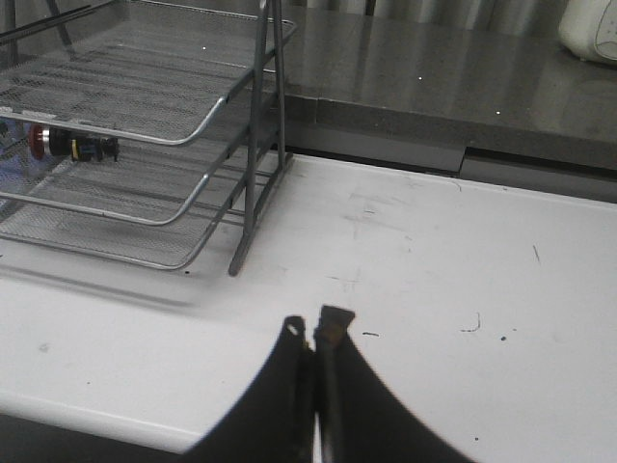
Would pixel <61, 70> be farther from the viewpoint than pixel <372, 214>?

no

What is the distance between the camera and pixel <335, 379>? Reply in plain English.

I'd say 0.082 m.

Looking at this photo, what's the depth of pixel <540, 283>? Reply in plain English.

I'd say 0.533 m.

